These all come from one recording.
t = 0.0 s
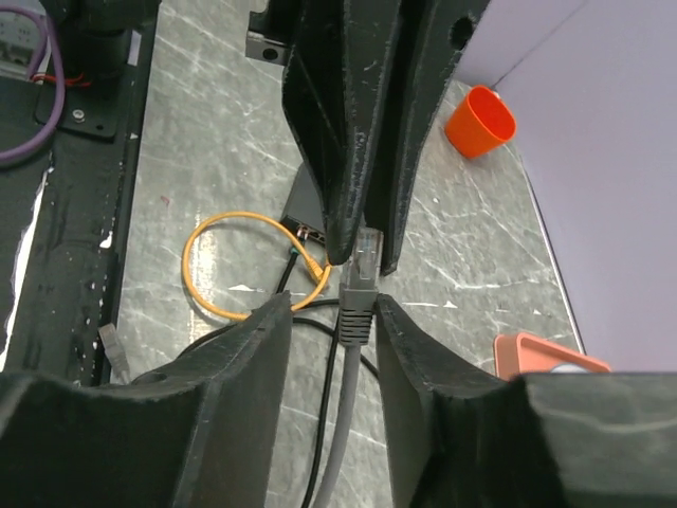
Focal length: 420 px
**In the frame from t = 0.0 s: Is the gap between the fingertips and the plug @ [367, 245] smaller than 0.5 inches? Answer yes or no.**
no

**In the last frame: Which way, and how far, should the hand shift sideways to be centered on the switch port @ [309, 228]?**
left: 1.6 inches

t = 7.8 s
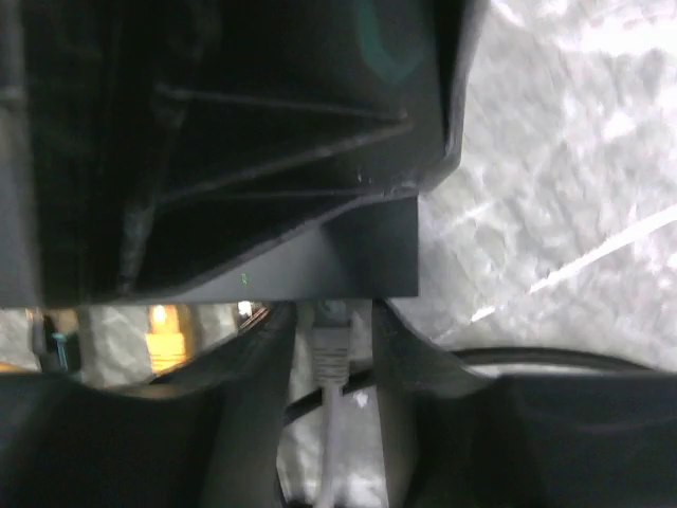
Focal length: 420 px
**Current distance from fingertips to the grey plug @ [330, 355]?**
0.8 inches

